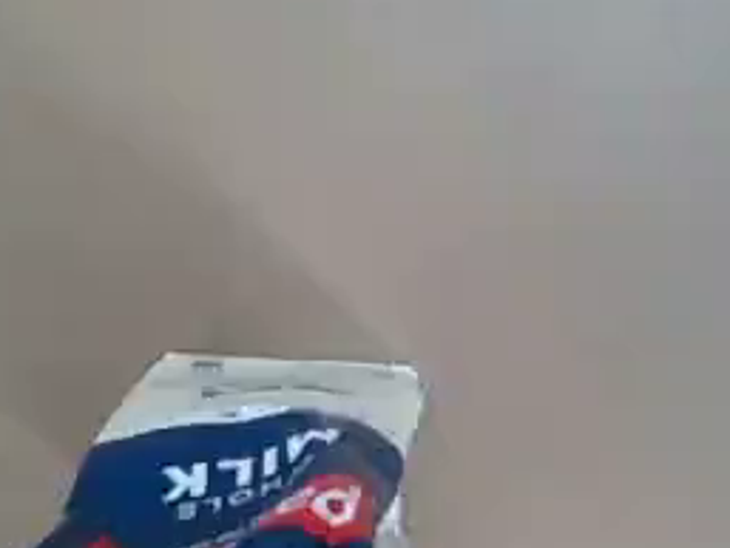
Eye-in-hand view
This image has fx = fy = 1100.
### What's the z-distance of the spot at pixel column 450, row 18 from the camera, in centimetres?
31.7 cm

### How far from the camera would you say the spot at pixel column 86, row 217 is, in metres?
0.327 m

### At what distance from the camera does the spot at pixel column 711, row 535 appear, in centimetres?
34.0 cm

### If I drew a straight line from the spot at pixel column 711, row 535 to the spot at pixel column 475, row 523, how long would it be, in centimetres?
7.3 cm

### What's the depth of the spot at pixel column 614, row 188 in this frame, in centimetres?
32.4 cm

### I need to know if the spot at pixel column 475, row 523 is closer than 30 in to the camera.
Yes

